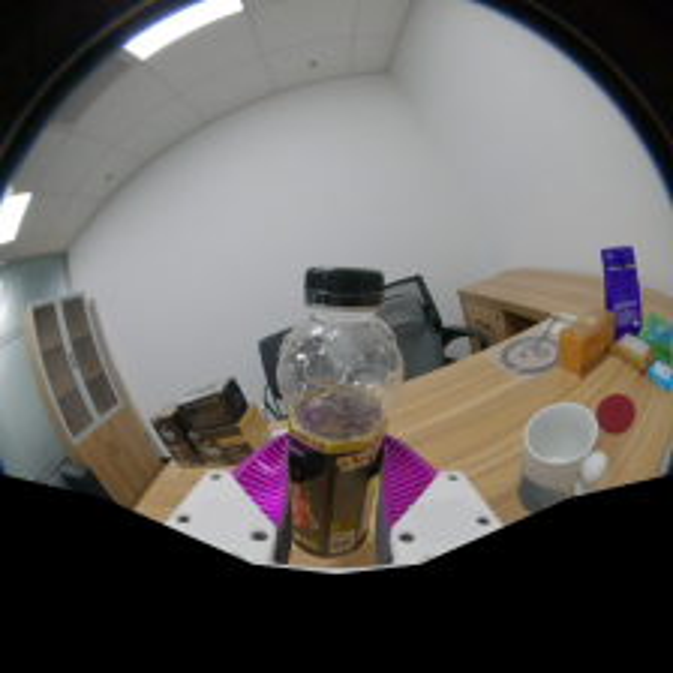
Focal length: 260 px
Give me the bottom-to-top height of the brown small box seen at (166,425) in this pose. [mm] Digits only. 146
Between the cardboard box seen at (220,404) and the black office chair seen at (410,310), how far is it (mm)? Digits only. 917
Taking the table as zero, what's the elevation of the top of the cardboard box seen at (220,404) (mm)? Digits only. 166
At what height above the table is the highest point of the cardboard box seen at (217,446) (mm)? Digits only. 91
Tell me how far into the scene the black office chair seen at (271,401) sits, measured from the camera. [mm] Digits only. 1556
